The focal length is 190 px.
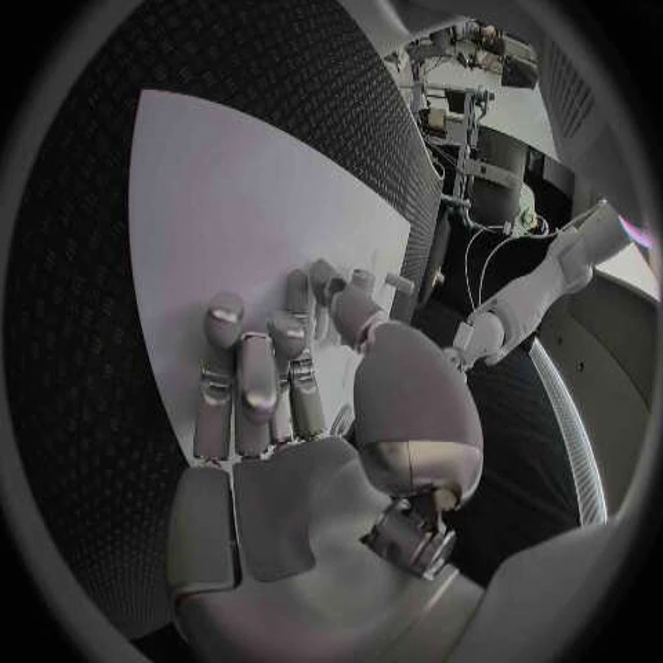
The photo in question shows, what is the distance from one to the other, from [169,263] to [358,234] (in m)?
0.17

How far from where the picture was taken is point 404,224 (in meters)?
0.29

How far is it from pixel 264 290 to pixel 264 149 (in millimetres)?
69

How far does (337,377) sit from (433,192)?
18.93 inches

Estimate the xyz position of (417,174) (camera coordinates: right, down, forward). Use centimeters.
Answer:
(17.1, -23.7, 28.7)

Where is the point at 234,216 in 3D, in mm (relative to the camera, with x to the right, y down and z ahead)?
(-49, -47, 83)

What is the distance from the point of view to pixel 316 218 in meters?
0.13

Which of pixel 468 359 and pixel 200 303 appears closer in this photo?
pixel 200 303

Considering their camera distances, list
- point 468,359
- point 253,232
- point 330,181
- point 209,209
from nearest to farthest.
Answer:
point 209,209 < point 253,232 < point 330,181 < point 468,359

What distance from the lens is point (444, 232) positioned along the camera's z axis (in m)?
1.19

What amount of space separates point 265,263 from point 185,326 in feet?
0.18

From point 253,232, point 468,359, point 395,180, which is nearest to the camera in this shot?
point 253,232

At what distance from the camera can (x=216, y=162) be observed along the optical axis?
6.5cm

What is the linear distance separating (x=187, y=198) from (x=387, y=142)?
8.64 inches

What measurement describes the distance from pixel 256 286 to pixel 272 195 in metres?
0.05

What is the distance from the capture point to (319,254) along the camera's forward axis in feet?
0.48

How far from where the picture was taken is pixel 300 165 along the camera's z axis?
10.3cm

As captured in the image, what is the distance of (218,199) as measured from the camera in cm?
7.3

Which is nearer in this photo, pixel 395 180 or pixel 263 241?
pixel 263 241

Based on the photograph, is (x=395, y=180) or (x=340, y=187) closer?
(x=340, y=187)

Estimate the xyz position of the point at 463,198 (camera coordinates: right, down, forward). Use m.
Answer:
(0.823, -0.639, 0.851)

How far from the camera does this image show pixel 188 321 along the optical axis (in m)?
0.08

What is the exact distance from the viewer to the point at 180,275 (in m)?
0.07
